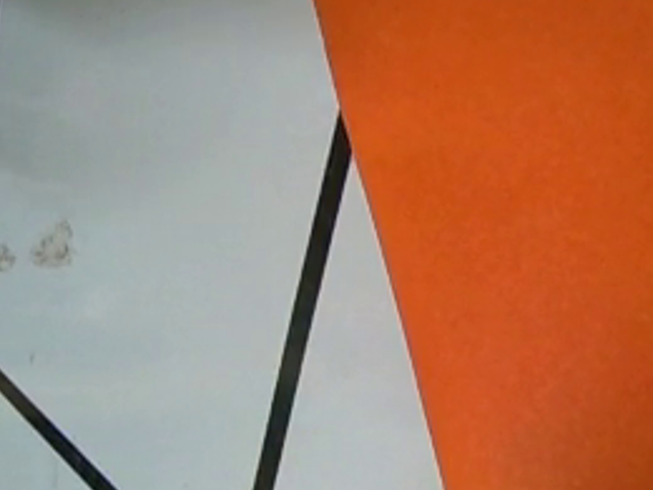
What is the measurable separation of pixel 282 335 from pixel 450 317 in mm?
34

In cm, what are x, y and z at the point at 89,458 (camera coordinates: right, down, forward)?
(-3.7, 3.4, 16.4)

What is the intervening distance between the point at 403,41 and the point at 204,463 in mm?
66

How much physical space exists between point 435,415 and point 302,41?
0.161 feet

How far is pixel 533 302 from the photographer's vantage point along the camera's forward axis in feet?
0.288

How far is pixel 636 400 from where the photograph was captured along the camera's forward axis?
0.260 ft

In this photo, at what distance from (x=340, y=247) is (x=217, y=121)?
0.030m

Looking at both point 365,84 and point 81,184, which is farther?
point 81,184

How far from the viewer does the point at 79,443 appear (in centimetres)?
16.6

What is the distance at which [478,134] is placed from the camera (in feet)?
0.306

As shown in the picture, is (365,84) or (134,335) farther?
(134,335)

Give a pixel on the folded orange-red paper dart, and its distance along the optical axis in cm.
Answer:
(591, 219), 8.3 cm

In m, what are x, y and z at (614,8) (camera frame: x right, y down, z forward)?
(0.024, -0.019, 0.081)

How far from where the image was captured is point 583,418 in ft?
0.273

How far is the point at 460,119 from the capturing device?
0.312 ft

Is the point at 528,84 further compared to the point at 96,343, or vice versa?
the point at 96,343

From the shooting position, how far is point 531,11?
0.089 m

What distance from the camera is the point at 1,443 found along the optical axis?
0.622ft
